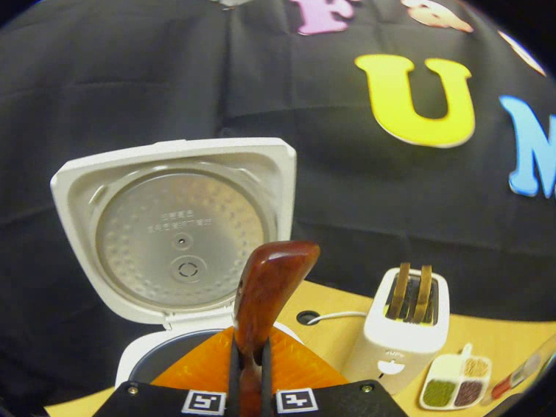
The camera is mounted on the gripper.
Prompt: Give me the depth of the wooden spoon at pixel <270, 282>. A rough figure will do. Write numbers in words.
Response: nine centimetres

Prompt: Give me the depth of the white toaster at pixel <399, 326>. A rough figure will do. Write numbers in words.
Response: twenty-four centimetres

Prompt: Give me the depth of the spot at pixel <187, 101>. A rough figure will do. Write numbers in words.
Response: seventy-five centimetres

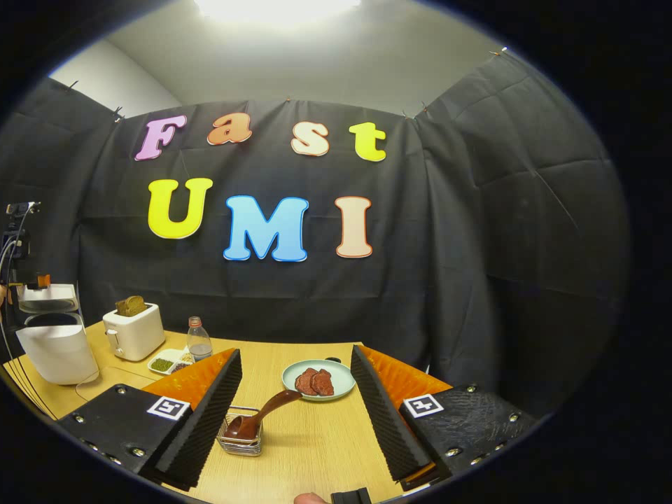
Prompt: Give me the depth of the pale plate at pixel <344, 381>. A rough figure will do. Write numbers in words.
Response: fifty centimetres

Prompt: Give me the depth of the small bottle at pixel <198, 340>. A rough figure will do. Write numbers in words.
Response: forty-one centimetres

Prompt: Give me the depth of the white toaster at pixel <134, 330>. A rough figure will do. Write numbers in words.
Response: forty centimetres

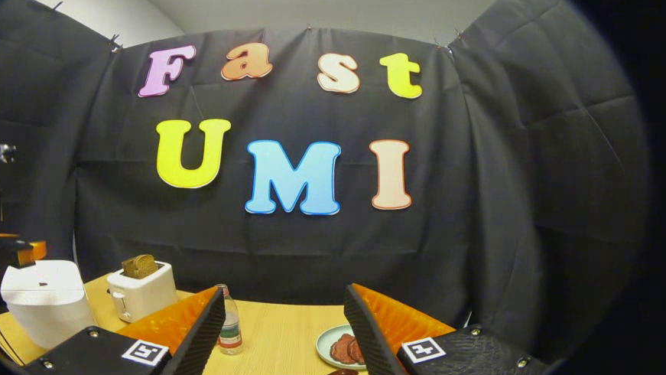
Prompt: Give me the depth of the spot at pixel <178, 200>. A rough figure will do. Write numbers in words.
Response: eighty-one centimetres

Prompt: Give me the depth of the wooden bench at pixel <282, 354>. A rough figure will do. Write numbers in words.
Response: forty-four centimetres

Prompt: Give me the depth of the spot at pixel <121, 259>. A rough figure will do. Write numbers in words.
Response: seventy-three centimetres

